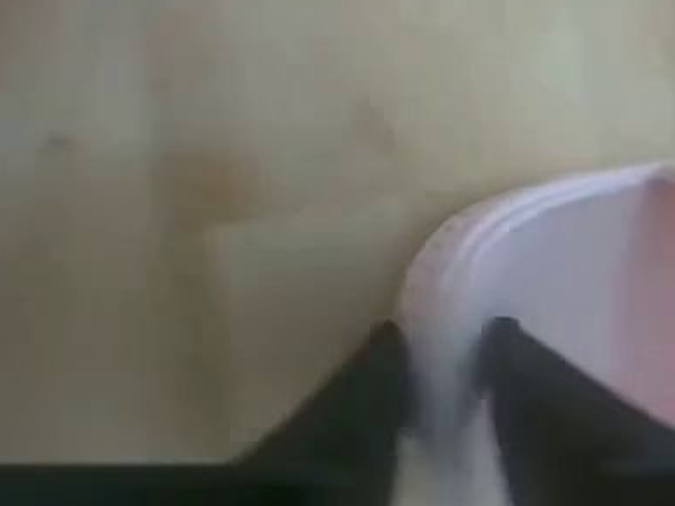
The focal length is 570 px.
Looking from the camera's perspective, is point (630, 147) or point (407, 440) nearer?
point (407, 440)

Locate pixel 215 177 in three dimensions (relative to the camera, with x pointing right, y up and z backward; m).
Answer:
(-0.022, 0.014, -0.108)

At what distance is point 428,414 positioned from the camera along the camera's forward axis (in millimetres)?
101

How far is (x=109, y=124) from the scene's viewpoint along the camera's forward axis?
0.334ft

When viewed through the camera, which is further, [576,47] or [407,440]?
[576,47]

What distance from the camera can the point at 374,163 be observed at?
0.12 m

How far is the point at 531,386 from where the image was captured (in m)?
0.08

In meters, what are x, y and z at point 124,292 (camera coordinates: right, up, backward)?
(-0.038, -0.007, -0.105)

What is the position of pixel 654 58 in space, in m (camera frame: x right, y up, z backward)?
(0.082, 0.050, -0.138)

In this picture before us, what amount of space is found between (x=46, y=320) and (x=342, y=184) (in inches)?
2.30

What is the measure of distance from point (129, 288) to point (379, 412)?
0.185 feet

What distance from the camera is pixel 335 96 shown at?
11.3 centimetres

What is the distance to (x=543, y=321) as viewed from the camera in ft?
0.37

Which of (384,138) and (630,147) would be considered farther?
(630,147)

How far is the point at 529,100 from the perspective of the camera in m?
0.13

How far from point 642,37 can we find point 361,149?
0.08 m

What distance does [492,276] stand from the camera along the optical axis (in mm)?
107

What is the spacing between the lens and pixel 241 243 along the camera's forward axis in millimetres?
110

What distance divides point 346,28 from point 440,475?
89 millimetres

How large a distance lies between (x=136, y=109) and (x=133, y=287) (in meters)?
0.03
